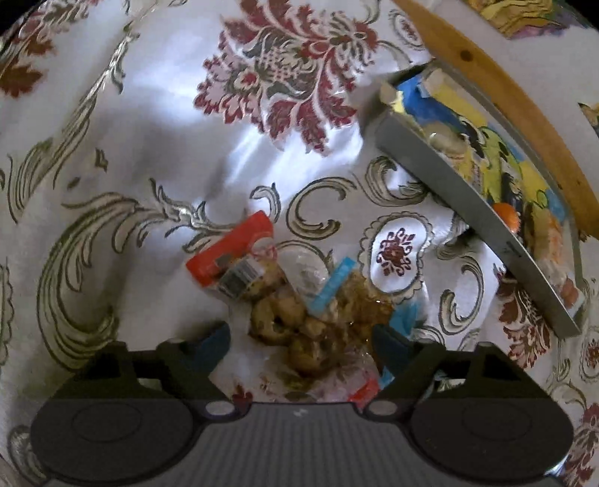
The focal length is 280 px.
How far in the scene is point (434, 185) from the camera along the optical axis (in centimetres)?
22.1

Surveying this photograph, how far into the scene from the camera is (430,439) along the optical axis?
4.4 centimetres

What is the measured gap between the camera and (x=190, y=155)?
0.498 ft

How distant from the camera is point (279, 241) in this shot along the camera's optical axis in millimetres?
186

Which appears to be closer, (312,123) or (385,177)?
(312,123)

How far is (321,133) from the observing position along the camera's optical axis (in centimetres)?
20.6

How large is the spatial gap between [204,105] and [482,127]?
0.376 meters

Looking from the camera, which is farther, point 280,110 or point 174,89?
point 280,110

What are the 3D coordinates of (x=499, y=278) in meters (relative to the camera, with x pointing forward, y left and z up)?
(0.216, -0.189, -0.017)

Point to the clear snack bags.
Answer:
(300, 318)

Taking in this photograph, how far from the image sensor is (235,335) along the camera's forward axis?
5.95 inches

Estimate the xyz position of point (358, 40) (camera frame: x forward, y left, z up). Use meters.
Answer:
(0.200, -0.054, 0.210)

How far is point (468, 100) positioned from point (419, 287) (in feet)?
1.073

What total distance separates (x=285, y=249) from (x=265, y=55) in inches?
5.94

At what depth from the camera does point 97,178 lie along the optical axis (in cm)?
10.4

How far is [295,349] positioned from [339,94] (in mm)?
200

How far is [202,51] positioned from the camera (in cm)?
13.7

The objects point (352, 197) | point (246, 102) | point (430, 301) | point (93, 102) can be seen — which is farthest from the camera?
point (352, 197)
